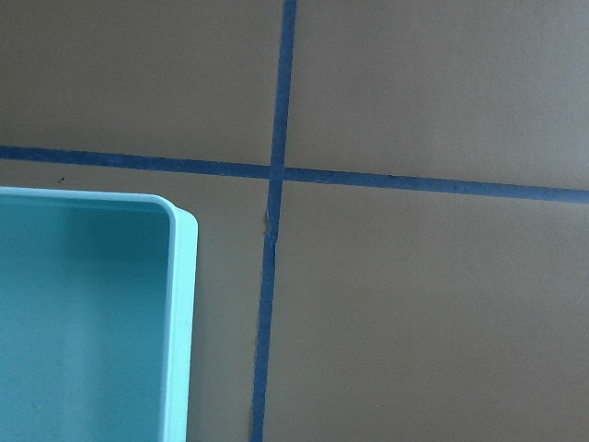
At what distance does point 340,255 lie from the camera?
0.331 m

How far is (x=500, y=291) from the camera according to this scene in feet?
1.101

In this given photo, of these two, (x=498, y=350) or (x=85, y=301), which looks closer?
(x=85, y=301)

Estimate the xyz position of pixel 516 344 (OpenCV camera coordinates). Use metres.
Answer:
(0.177, 0.100, 0.337)

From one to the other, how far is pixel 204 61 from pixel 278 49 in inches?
2.24

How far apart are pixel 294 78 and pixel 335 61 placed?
3.5 cm

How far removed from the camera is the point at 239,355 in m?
0.330

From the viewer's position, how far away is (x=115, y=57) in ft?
1.053

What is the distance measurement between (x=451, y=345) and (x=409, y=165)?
146 mm

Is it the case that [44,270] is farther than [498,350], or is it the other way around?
[498,350]

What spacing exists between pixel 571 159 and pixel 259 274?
10.35 inches

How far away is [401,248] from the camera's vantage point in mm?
332

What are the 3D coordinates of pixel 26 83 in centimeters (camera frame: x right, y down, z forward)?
(-20.3, -10.3, 31.9)

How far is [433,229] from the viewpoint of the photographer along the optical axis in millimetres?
333

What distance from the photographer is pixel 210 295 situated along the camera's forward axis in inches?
12.91

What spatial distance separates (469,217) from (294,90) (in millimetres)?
169

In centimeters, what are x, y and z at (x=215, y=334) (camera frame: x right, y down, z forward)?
(-6.1, 8.9, 32.9)

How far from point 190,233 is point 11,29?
0.208 metres

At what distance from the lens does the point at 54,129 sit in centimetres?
32.1

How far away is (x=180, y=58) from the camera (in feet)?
1.058
